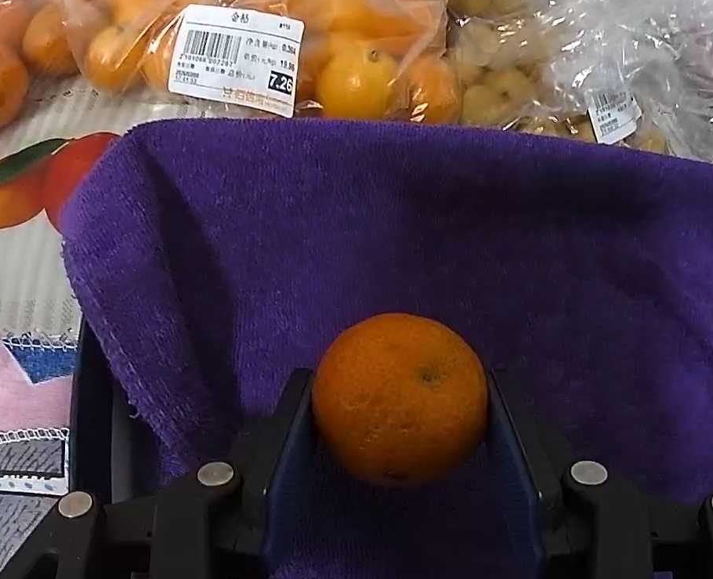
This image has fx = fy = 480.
Question: Tell me how far into the scene pixel x=40, y=278 sits, measured from the camera. Roughly is fine.
Answer: 14 centimetres

Question: Let me know whether pixel x=553, y=323 is farther from the camera than 8.4 centimetres. Reply YES or NO.
Answer: YES

Question: What's the depth of pixel x=577, y=302 in this frame? Roughly is fine.
Answer: 16 centimetres

Question: How far off is pixel x=341, y=280 from whoever took this picture? Roughly is fine.
Answer: 15 centimetres

